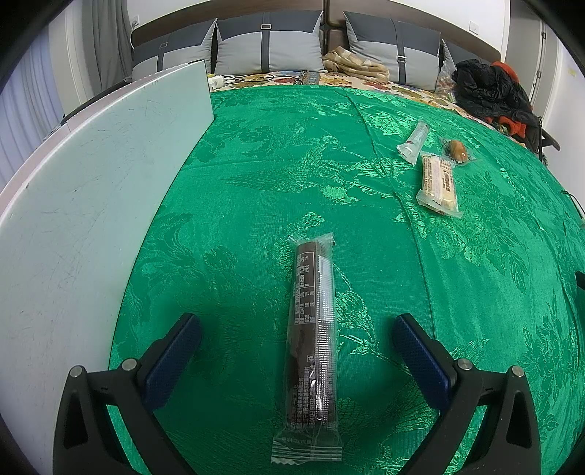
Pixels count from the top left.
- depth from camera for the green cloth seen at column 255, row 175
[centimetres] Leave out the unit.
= 19.4
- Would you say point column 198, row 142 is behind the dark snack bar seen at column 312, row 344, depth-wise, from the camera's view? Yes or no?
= yes
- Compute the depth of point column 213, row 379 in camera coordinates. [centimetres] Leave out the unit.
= 9.8
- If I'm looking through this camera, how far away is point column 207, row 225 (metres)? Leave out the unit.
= 0.159
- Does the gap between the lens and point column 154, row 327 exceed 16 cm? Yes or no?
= no
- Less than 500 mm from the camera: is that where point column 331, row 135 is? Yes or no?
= yes
